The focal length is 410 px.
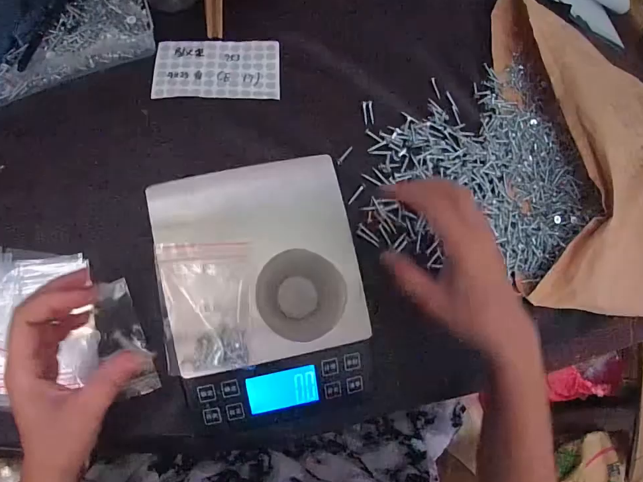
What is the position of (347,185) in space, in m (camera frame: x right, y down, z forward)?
(0.026, -0.053, 0.383)

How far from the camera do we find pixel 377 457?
38.9 cm

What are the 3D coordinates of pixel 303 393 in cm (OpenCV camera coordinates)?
(-1.3, 12.9, 32.9)

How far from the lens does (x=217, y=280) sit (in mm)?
298

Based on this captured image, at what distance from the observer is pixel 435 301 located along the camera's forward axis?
0.280 meters

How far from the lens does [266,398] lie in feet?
1.058

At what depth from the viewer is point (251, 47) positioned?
1.281 ft

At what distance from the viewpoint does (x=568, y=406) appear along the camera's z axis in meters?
0.783

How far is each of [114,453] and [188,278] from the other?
0.772 feet

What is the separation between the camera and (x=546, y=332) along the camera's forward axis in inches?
15.61

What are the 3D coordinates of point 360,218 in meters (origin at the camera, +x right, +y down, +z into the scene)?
(0.037, -0.022, 0.380)

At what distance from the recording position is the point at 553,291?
1.263 feet

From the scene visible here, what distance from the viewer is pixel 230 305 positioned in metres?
0.301

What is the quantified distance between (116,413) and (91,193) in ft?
0.748
